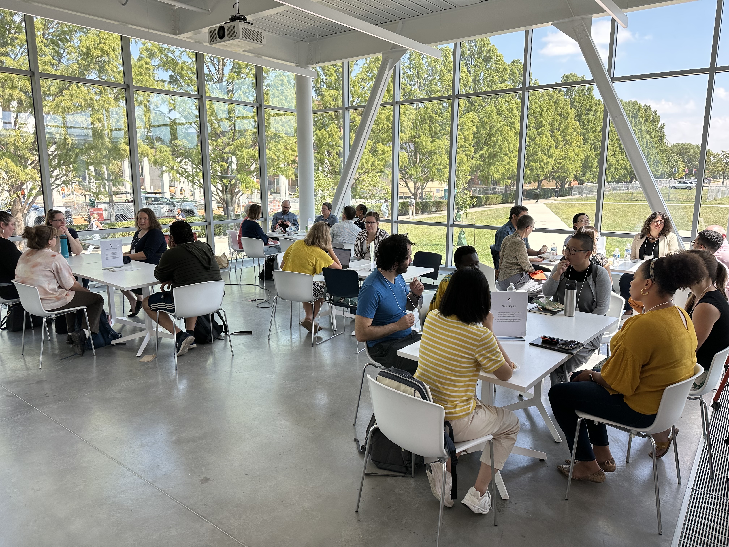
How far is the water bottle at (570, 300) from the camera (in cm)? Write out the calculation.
Opposite edges: (571, 280), (569, 316)
Real size ≈ 26.8 cm
Size in pixels = √((571 - 569)² + (316 - 280)²) = 36 px
Focal length ≈ 500 px
Distance = focal length × real size / size in pixels = 500 × 26.8 / 36 = 372.2 cm
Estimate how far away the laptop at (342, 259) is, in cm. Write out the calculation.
Opposite edges: (343, 247), (343, 269)
Real size ≈ 26.1 cm
Size in pixels = 269 - 247 = 22 px
Distance = focal length × real size / size in pixels = 500 × 26.1 / 22 = 593.2 cm
